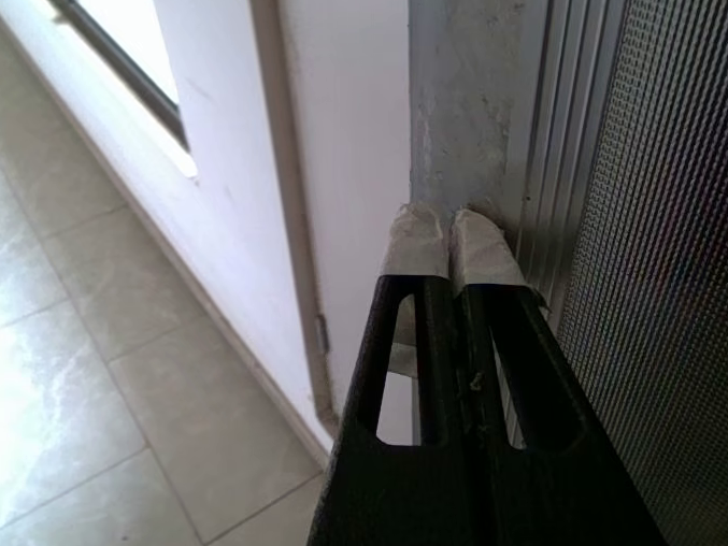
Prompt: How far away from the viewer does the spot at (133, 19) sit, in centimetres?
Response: 163

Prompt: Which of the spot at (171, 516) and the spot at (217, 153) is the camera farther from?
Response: spot at (171, 516)

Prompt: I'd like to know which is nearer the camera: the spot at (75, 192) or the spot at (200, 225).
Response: spot at (200, 225)

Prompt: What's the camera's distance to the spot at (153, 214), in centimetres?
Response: 202

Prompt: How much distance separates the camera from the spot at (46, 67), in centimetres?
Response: 267

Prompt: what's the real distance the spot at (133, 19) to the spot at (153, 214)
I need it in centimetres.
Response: 58

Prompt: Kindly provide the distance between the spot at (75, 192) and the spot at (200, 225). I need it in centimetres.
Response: 99

